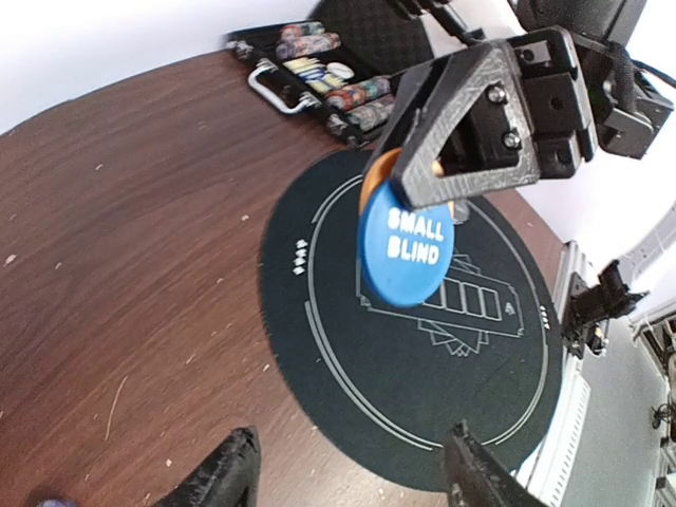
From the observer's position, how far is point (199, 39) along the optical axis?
44.5cm

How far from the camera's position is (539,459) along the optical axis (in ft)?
1.241

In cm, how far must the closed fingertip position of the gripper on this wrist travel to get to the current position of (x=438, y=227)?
8.1

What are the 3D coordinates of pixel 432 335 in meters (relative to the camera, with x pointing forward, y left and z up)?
(0.399, -0.098, -0.083)

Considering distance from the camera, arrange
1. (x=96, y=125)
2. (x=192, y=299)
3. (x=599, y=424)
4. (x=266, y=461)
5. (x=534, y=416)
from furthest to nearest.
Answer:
(x=599, y=424), (x=534, y=416), (x=96, y=125), (x=192, y=299), (x=266, y=461)

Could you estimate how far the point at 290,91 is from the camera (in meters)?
0.485

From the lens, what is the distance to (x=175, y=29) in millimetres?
393

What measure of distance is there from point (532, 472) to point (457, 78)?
466 millimetres

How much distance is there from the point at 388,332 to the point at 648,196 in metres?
0.648

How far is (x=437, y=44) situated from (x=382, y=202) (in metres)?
0.598

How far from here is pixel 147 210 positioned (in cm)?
31.8

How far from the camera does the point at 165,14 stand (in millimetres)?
358

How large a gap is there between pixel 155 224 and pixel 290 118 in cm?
25.5

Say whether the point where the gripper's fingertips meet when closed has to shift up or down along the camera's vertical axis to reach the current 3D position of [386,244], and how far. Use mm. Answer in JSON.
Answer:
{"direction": "up", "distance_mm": 59}

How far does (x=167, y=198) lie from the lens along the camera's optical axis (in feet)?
1.100

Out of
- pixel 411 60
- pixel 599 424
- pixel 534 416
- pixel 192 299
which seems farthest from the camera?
pixel 411 60

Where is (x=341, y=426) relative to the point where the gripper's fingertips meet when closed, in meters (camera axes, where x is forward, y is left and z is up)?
(0.210, 0.007, -0.097)

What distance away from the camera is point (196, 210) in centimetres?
34.4

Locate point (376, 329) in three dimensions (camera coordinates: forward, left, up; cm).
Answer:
(37.0, -3.0, -6.9)

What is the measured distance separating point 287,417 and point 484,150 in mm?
261

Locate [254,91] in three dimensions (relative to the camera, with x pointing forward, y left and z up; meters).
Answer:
(0.471, 0.139, 0.255)

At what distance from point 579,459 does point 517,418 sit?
0.169 metres

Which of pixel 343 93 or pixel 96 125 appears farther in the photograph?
pixel 343 93

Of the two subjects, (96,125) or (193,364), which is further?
(96,125)

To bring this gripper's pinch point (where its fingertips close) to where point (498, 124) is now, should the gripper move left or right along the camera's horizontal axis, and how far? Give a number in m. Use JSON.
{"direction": "right", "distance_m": 0.061}

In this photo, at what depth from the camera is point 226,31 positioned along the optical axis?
0.476 meters
